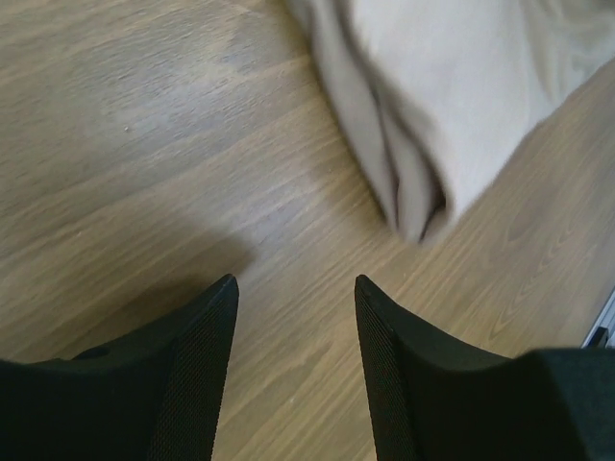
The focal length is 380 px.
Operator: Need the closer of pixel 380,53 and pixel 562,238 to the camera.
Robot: Pixel 380,53.
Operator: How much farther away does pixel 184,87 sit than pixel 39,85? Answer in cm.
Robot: 3 centimetres.
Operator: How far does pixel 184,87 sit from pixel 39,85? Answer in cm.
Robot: 5 centimetres.
